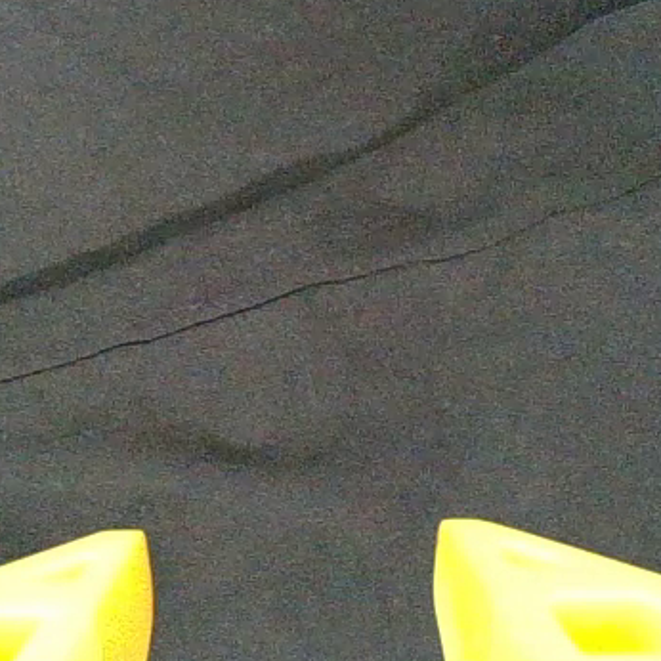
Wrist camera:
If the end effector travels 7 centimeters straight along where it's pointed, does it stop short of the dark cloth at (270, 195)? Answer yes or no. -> Yes
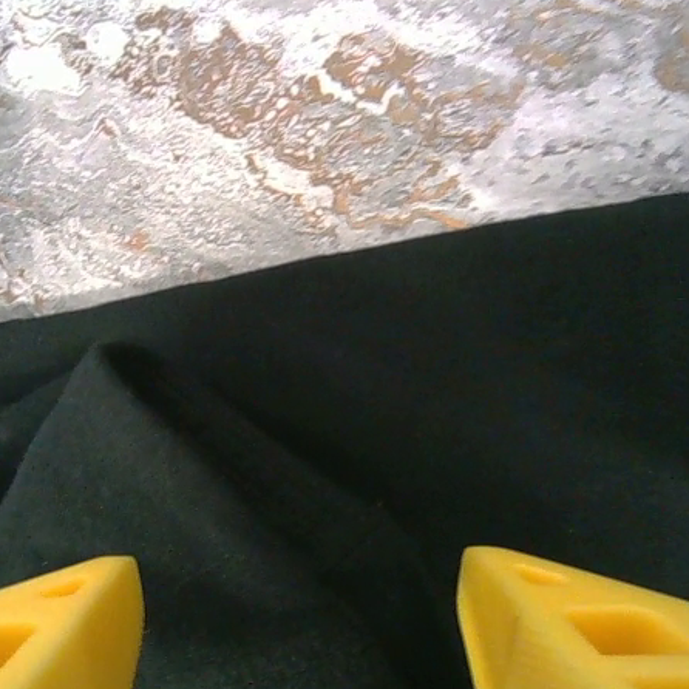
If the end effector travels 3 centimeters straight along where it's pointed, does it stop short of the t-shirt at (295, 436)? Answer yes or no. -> Yes
